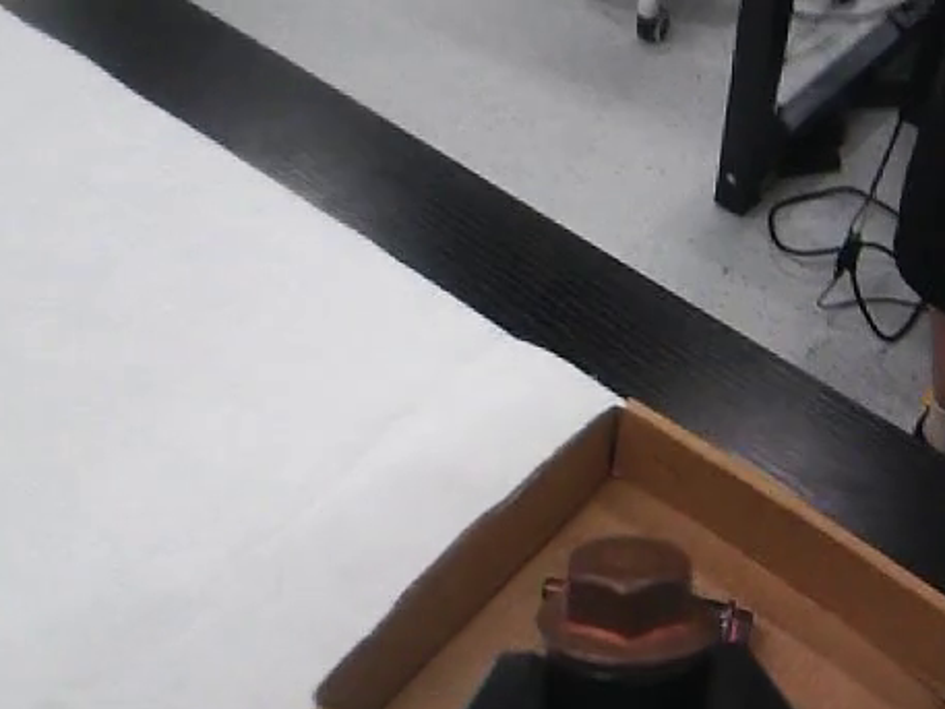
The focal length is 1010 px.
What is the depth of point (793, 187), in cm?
159.2
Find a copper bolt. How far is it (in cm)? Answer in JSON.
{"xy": [627, 608], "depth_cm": 10.5}
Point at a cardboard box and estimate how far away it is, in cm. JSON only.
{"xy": [890, 670], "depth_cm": 34.4}
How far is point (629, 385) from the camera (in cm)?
42.6
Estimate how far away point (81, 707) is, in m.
0.34
